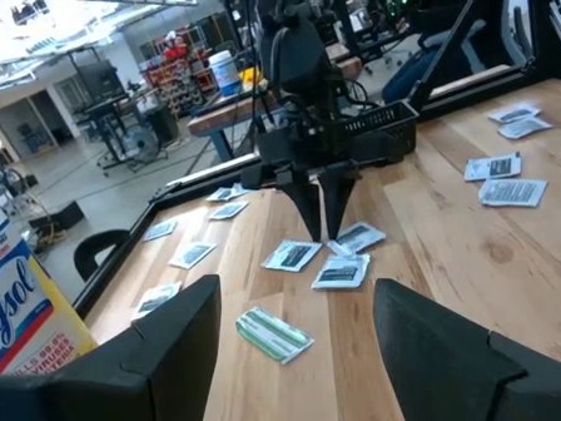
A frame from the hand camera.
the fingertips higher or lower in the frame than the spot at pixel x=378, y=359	higher
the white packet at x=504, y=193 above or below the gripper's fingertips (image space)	above
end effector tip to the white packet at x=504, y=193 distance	41.6 cm
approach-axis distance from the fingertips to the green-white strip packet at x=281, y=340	20.5 cm
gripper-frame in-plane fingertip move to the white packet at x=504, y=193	24.5 cm to the right, 5.9 cm down
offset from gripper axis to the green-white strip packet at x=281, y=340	0.0 cm to the left, 15.8 cm down
